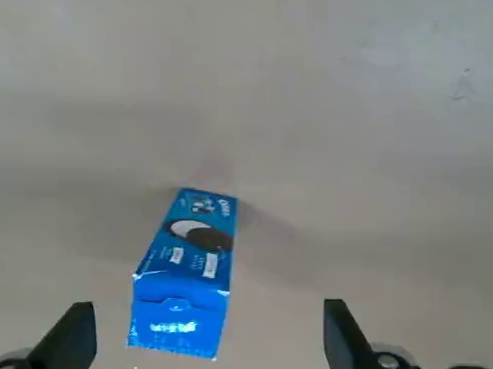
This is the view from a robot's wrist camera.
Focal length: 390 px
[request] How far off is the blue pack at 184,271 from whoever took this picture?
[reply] Looks like 250 millimetres.
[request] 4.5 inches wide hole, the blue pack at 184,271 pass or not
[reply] yes
